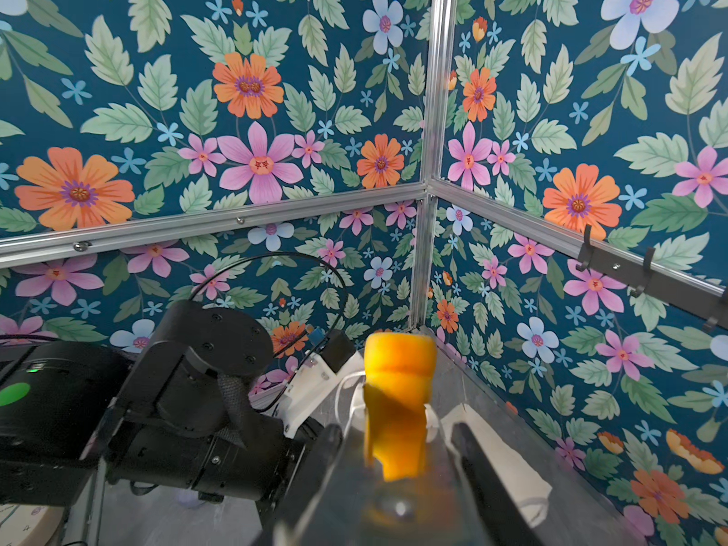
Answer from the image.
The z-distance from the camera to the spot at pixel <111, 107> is 17.1 inches.
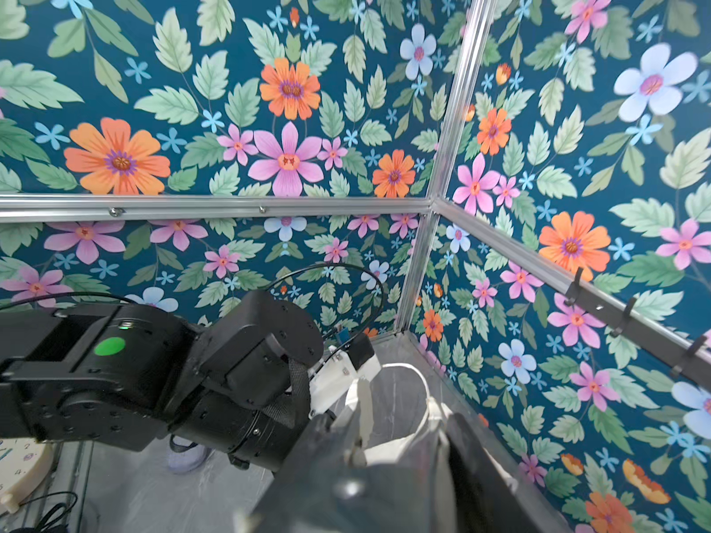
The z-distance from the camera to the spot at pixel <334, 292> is 31.1 inches.
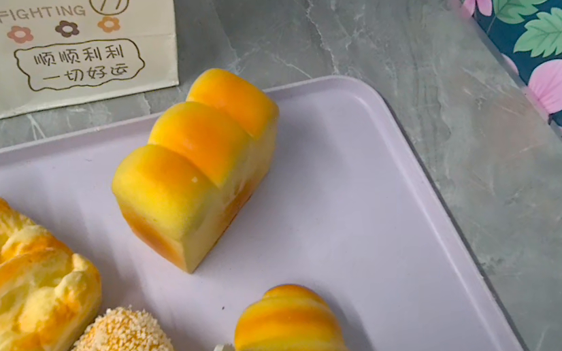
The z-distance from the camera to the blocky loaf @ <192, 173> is 9.1 inches.
